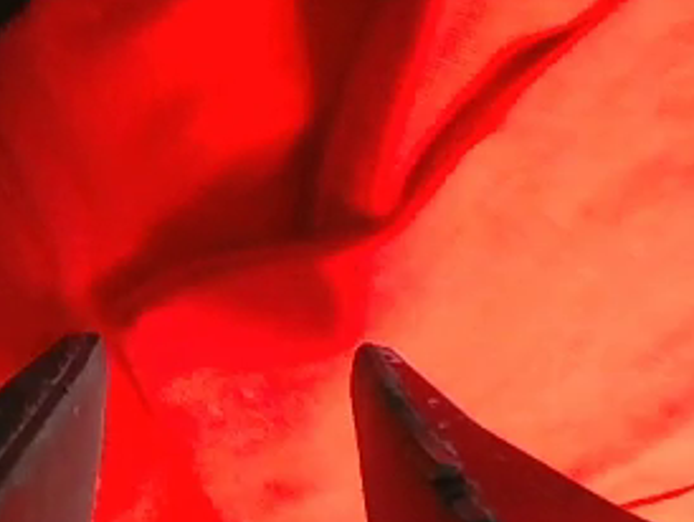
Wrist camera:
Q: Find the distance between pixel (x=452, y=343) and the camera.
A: About 181 millimetres
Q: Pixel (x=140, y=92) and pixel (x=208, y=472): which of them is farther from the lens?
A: Pixel (x=208, y=472)
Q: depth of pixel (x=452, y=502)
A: About 89 millimetres
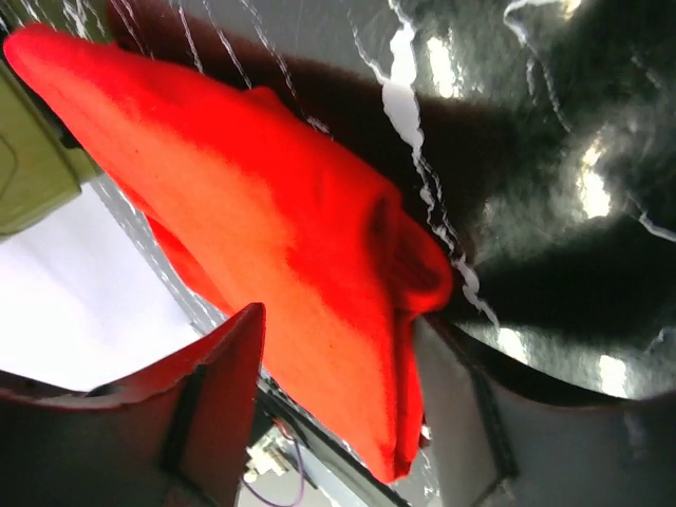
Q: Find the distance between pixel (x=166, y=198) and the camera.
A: About 200 millimetres
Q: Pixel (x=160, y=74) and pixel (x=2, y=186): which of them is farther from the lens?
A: Pixel (x=2, y=186)
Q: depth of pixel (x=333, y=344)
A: About 181 millimetres
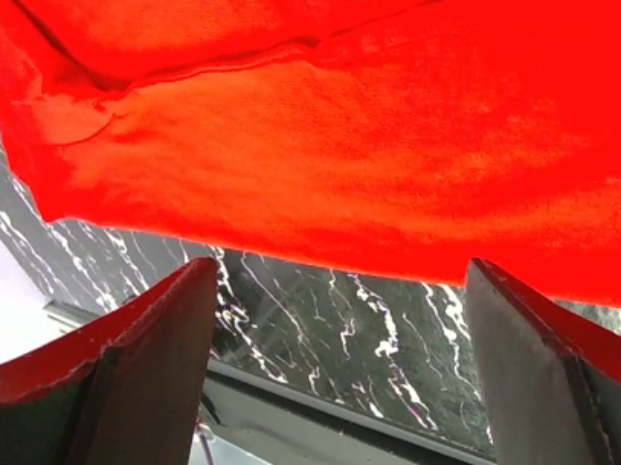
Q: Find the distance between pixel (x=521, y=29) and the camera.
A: About 170 millimetres
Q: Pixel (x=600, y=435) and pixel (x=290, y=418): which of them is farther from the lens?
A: Pixel (x=290, y=418)
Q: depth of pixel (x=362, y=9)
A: About 206 millimetres
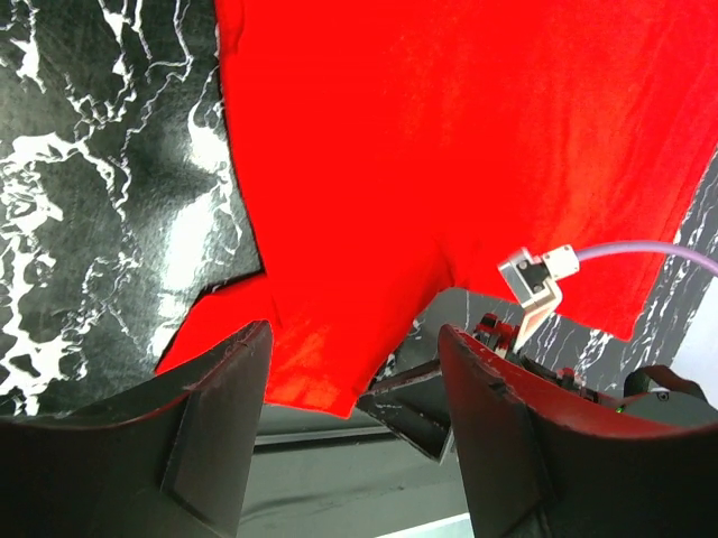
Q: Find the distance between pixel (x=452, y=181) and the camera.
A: About 343 millimetres
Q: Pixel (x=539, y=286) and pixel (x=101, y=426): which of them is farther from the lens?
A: Pixel (x=539, y=286)
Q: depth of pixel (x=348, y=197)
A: About 301 millimetres
